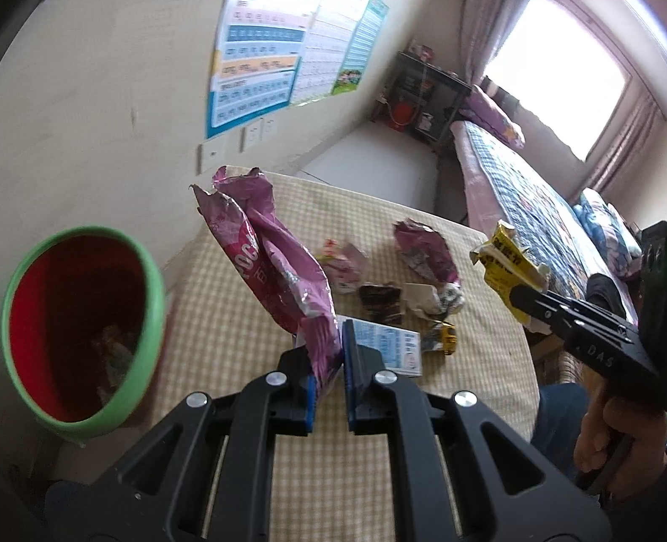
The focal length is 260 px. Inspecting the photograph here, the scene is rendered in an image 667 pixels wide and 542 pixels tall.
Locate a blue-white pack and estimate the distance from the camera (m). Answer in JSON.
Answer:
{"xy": [387, 344], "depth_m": 0.243}

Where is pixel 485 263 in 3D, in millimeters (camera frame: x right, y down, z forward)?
(123, -6, 185)

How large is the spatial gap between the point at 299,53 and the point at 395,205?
2.035ft

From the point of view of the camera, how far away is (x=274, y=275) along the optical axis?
0.426ft

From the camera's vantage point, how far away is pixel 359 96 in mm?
1401

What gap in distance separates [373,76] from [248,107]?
4.339 ft

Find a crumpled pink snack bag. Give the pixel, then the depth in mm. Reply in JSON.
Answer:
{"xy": [271, 260], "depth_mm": 130}

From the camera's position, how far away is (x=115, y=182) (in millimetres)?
329

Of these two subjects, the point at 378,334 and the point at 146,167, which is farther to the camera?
the point at 146,167

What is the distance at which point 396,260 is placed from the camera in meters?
0.374

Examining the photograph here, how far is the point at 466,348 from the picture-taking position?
1.043 feet

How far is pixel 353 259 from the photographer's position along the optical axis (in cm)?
30.0

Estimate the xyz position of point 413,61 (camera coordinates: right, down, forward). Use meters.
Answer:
(0.703, -1.827, 1.645)

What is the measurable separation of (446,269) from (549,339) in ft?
1.528

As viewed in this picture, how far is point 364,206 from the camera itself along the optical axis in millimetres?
425

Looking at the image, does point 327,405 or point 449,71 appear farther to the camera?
point 449,71

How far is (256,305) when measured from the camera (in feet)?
0.869

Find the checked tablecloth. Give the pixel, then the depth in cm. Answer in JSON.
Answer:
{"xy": [233, 327], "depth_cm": 24.2}

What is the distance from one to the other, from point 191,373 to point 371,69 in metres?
1.779

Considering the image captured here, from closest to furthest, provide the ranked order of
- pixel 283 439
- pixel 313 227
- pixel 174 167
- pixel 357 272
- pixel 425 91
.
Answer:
pixel 283 439 < pixel 357 272 < pixel 313 227 < pixel 174 167 < pixel 425 91
